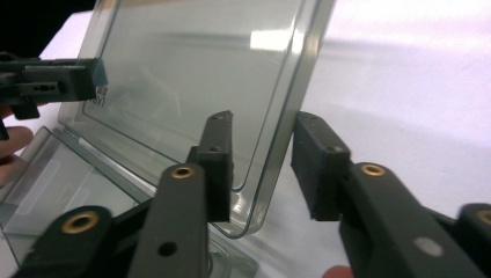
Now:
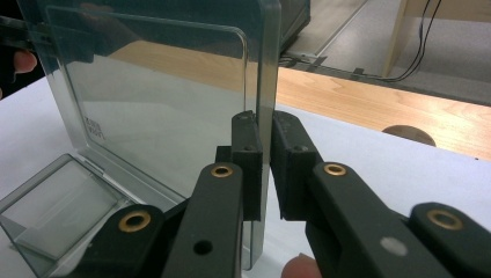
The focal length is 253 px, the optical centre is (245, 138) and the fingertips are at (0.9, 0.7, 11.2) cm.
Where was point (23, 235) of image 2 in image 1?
[12, 222]
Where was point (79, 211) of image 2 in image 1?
[67, 186]
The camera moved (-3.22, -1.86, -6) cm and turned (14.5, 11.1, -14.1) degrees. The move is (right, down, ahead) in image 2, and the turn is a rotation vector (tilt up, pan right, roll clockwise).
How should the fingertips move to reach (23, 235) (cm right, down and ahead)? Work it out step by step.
Same point in image 1: (12, 222)
Lens distortion: small
Corrected for the turn = (12, 222) rotated by (-14.5, -11.1, 14.1) degrees = (-168, 241)
Disparity in x = -168 − 23 = -191 px
Pixels from centre = -168 − 245 = -413 px
Depth = (focal length × move right − pixels from centre × move ahead) ÷ disparity = (253 × (-3.22) − (-413) × (-6)) ÷ (-191) = (-814.66 − 2478) ÷ (-191) = -3292.66 ÷ (-191) = 17.2 cm
Right of the camera = (x − centre x) × depth ÷ focal length = (23 − 245) × 17.2 ÷ 253 = -15.1 cm
Down from the camera = (y − centre y) × depth ÷ focal length = (235 − 138) × 17.2 ÷ 253 = 6.6 cm
Offset = (right, down, depth) − fingertips = (-15.1, 6.6, 17.2) − (0.9, 0.7, 11.2) = (-16.0, 5.9, 6.0) cm
If I closed now, would that point be between the fingertips? no
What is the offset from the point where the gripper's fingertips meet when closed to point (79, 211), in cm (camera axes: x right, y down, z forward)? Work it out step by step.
Same point in image 1: (67, 186)
Lens distortion: small
Corrected for the turn = (67, 186) rotated by (-14.5, -11.1, 14.1) degrees = (-54, 207)
Disparity in x = -54 − 79 = -133 px
Pixels from centre = -54 − 245 = -299 px
Depth = (focal length × move right − pixels from centre × move ahead) ÷ disparity = (253 × (-3.22) − (-299) × (-6)) ÷ (-133) = (-814.66 − 1794) ÷ (-133) = -2608.66 ÷ (-133) = 19.6 cm
Right of the camera = (x − centre x) × depth ÷ focal length = (79 − 245) × 19.6 ÷ 253 = -12.9 cm
Down from the camera = (y − centre y) × depth ÷ focal length = (211 − 138) × 19.6 ÷ 253 = 5.7 cm
Offset = (right, down, depth) − fingertips = (-12.9, 5.7, 19.6) − (0.9, 0.7, 11.2) = (-13.8, 5.0, 8.4) cm
If I closed now, would that point be between the fingertips? no
